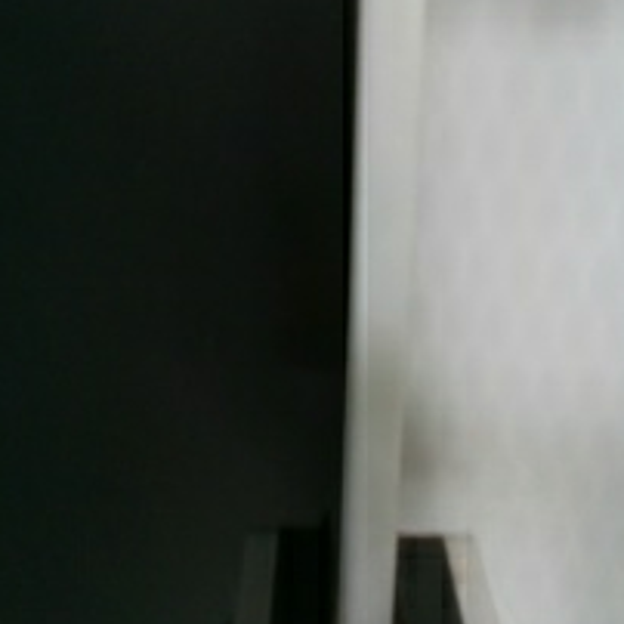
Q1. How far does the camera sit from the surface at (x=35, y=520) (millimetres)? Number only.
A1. 119

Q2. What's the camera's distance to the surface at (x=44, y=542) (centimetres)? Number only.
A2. 12.0

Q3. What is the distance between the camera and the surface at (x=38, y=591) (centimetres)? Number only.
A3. 12.2

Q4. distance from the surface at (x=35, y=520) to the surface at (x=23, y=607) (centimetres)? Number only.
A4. 1.5

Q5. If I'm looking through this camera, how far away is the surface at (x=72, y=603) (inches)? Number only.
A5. 4.8

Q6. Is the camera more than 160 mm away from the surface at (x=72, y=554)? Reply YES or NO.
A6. NO

